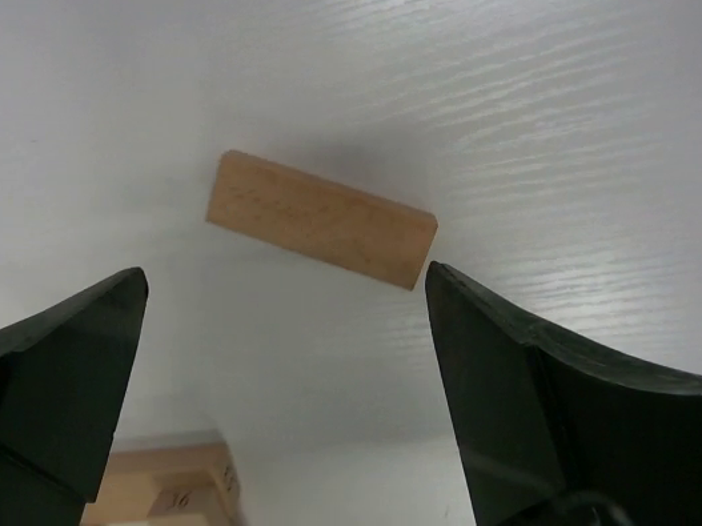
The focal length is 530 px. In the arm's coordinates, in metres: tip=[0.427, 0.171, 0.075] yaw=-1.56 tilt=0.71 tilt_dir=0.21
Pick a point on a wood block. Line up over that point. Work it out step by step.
Wood block: pixel (305, 213)
Going straight down, the gripper lands at: (302, 252)
Error right in the image ≈ 0.001 m
Error up in the image ≈ 0.014 m
Image right, in the arm's axes = (cos(yaw), sin(yaw)) = (cos(-1.56), sin(-1.56)) = (0.011, -1.000)
Image up, in the arm's axes = (-sin(yaw), cos(yaw)) = (1.000, 0.011)
Move = error right × image right + error up × image up = 0.001 × (0.011, -1.000) + 0.014 × (1.000, 0.011) = (0.014, -0.001) m
Goal = tip + move = (0.427, 0.171) + (0.014, -0.001) = (0.441, 0.170) m
Distance to move = √(0.014² + (-0.001)²) = 0.014 m
Lined up to begin with (within 0.02 m)? 0.014 < 0.02, so yes
